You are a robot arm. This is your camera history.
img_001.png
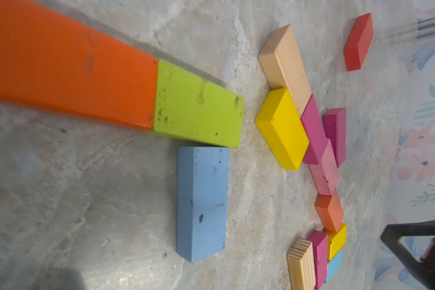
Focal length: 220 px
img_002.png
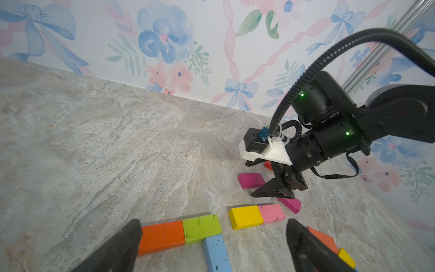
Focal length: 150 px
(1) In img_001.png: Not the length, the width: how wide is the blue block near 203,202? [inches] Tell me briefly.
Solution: Approximately 1.2 inches.
